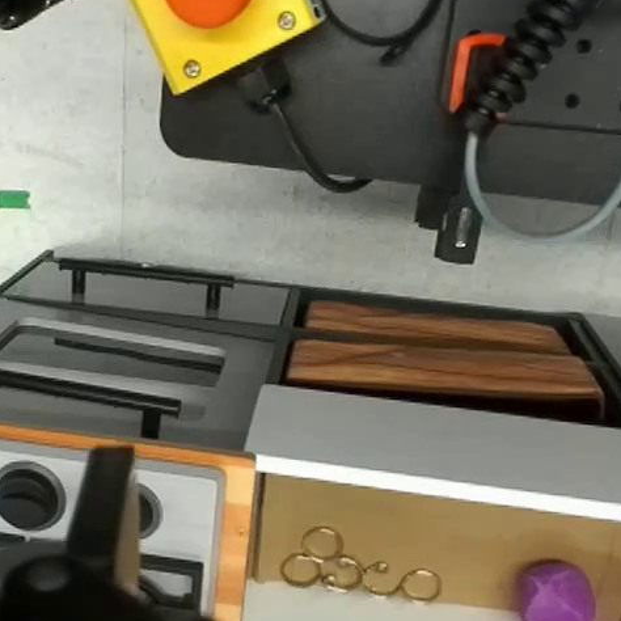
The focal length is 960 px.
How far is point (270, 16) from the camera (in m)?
0.496
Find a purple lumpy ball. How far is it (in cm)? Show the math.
Position in the image: (556, 600)
Edge pixels: (516, 601), (595, 601)
Size in the image = 595 - 516 = 79 px
Actual size ~ 6.2 cm
Depth = focal length * actual size / size in the image = 960 * 6.2 / 79 = 75.3 cm
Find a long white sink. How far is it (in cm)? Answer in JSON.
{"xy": [457, 438], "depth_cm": 79.8}
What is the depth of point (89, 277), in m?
1.220
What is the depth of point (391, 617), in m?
0.837
